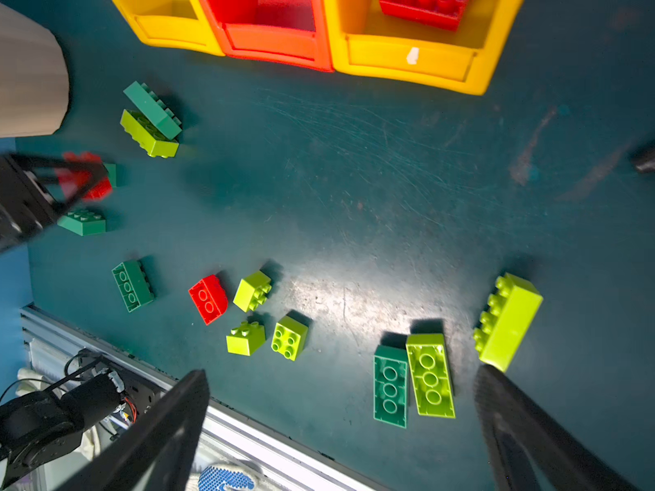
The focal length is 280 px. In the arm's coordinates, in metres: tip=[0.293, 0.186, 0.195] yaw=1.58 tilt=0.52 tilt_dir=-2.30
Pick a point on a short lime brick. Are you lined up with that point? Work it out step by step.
Short lime brick: pixel (513, 304)
Spot straight below the gripper: (402, 259)
Gap right in the image ≈ 0.086 m
Gap up in the image ≈ -0.018 m
Image right, in the arm's axes = (cos(yaw), sin(yaw)) = (cos(1.58), sin(1.58)) = (-0.009, 1.000)
Image up, in the arm's axes = (-sin(yaw), cos(yaw)) = (-1.000, -0.009)
Move = gap right × image right + gap up × image up = 0.086 × (-0.009, 1.000) + (-0.018) × (-1.000, -0.009) = (0.017, 0.086) m
Goal = tip + move = (0.293, 0.186) + (0.017, 0.086) = (0.310, 0.272) m
Distance to move = √(0.017² + 0.086²) = 0.088 m
Lined up (within 0.02 m)? 0.088 ≥ 0.02, so no
